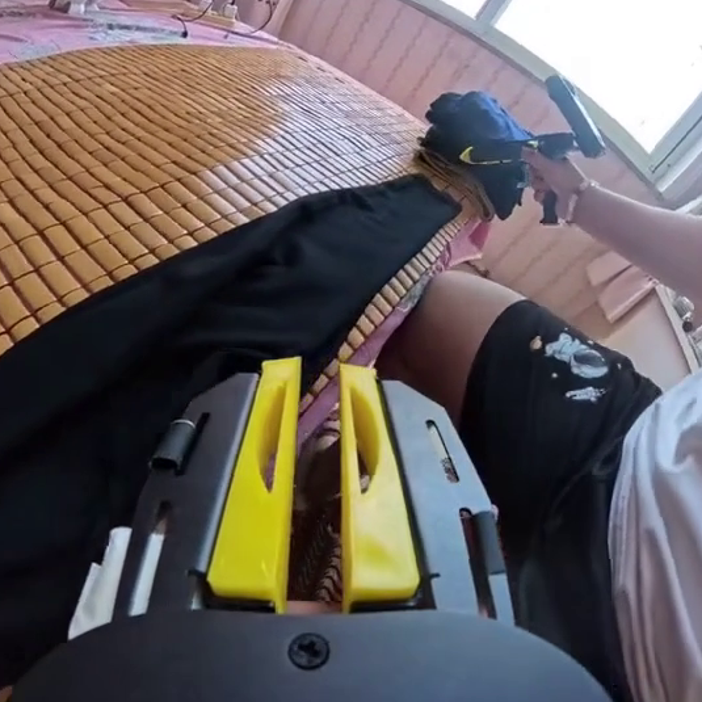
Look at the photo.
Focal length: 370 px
Depth of pixel (609, 491) from the viewer? Roughly is fine.
Pixel (609, 491) is at a depth of 0.23 m.

Is the separation between pixel (581, 370) and the camera under 0.5 m? Yes or no?
yes

Distance between pixel (581, 370) and pixel (529, 110) please
Roughly is fine.
The vector from pixel (581, 370) to pixel (529, 110) has a length of 1.64 m.

Find the distance between pixel (529, 110) and the camera. Roughly is fine.
The camera sees pixel (529, 110) at a depth of 1.38 m.

how far away is pixel (411, 515) from pixel (596, 512)
Roughly is fine.
The distance from pixel (596, 512) to pixel (411, 515) is 0.24 m.

Depth-wise, which is further back, pixel (528, 97) or pixel (402, 369)?
Between pixel (402, 369) and pixel (528, 97), the one that lies farther from the camera is pixel (528, 97).

